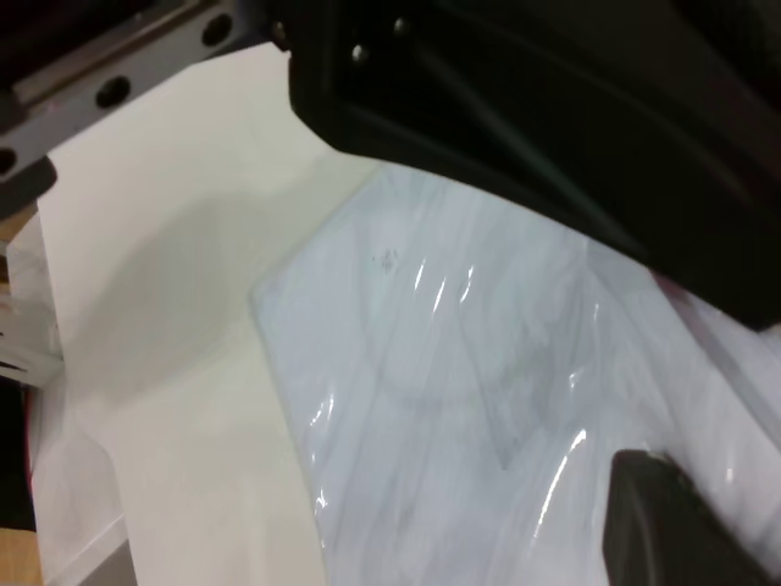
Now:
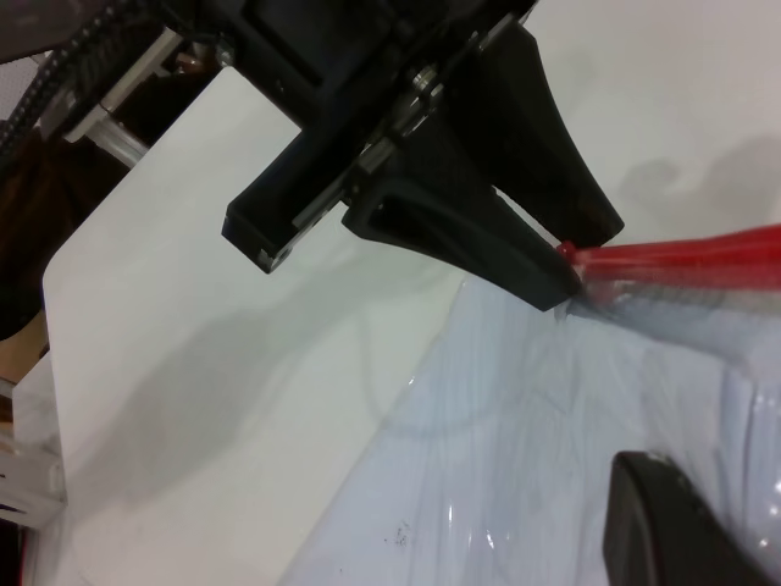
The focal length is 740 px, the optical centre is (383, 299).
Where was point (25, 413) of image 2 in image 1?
[19, 271]
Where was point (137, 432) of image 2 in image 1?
[133, 283]
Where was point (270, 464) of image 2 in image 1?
[282, 317]
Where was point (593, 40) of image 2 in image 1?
out of view
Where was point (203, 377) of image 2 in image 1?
[203, 224]
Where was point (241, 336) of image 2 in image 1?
[244, 177]
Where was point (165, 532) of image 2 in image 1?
[169, 388]
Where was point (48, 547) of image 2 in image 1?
[51, 404]
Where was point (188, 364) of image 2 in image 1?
[186, 209]
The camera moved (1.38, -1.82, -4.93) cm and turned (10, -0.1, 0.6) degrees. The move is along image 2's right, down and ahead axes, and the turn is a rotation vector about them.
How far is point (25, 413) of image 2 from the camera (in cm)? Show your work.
In image 1: (19, 271)
Lens distortion: small
With the camera's turn undone = (19, 271) rotated by (-10, 0.1, -0.6) degrees = (18, 405)
Disparity in y = 405 - 413 = -8 px, too small to triangulate
Depth by eye ≈ 136.3 cm
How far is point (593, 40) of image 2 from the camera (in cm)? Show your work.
In image 1: out of view, so can't triangulate
Depth by eye ≈ 42.2 cm
